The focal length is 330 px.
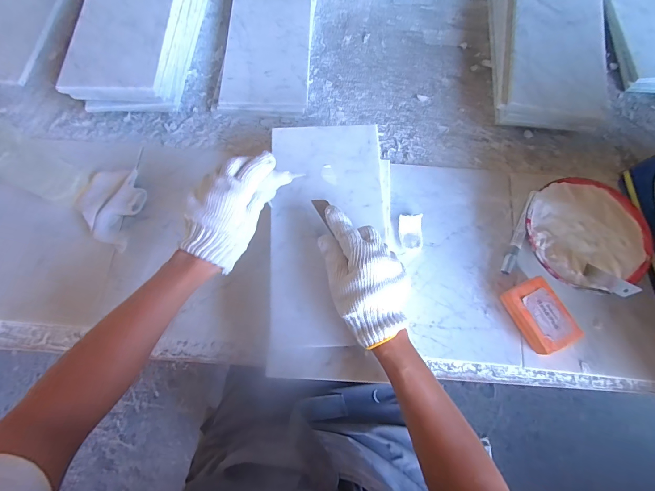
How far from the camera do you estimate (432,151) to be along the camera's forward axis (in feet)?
1.843

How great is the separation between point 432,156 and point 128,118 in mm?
544

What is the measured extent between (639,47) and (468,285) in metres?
0.593

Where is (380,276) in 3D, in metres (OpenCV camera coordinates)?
(0.056, 0.033, 0.343)

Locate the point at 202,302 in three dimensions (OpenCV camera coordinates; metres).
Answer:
(-0.183, 0.084, 0.479)

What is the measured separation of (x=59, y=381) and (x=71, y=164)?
0.405 meters

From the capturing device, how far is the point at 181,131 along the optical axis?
0.577 metres

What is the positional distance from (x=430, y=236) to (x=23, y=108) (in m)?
0.763

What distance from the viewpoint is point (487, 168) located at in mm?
546

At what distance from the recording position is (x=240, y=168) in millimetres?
368

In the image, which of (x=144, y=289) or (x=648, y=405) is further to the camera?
(x=648, y=405)

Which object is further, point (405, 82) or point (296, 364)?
point (405, 82)

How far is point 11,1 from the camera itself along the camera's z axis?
2.194ft

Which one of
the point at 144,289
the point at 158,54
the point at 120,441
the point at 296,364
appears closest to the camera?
the point at 144,289

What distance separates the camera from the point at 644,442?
1.124m

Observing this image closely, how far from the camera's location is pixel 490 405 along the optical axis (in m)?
1.107

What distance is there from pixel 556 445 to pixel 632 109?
3.529 ft

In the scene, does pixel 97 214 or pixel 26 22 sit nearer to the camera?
pixel 97 214

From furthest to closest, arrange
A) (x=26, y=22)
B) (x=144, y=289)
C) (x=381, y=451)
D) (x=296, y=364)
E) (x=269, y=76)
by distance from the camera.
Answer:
(x=26, y=22) > (x=269, y=76) > (x=381, y=451) > (x=296, y=364) > (x=144, y=289)

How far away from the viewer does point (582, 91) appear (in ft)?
1.754

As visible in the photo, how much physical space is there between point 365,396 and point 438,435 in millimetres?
220

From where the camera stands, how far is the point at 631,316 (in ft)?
1.531

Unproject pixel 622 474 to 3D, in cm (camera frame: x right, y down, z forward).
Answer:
(101.4, 78.8, 112.2)
